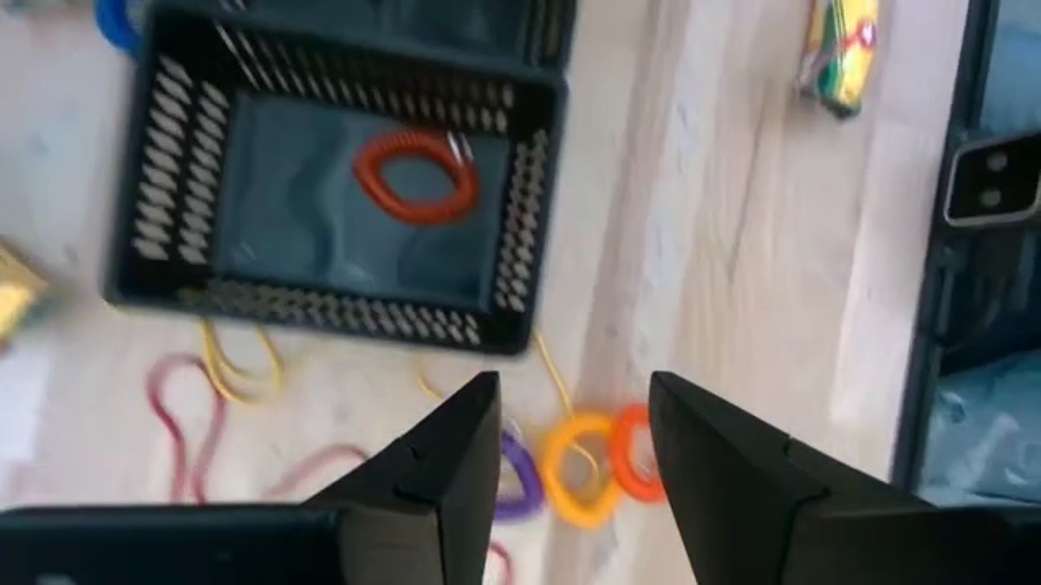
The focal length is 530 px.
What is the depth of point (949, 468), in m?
0.29
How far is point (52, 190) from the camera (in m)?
0.23
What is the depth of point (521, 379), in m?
0.26
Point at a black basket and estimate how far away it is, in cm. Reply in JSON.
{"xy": [529, 179], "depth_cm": 22.4}
